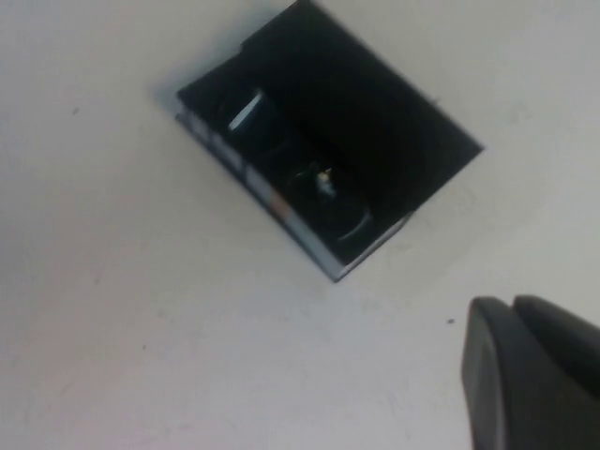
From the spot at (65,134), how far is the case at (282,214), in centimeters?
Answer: Estimated: 16.3cm.
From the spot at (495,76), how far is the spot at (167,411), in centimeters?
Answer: Estimated: 35.1cm.
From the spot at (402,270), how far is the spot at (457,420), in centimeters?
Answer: Estimated: 10.0cm.
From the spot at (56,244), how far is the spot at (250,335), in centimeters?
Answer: Estimated: 13.9cm.
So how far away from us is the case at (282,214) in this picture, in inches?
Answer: 14.7in or so.
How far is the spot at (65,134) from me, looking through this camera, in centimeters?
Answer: Looks like 39.5cm.
